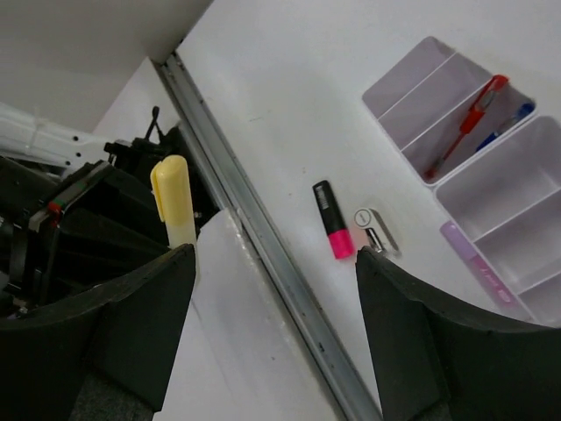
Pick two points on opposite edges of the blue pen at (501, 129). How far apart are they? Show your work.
True span ≈ 6.3 cm
Edge pixels: (476, 151), (534, 102)
Apparent span = √((534 - 476)² + (151 - 102)²) = 76 px
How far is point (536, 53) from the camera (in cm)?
35.6
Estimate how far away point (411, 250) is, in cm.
40.3
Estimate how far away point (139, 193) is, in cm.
25.2
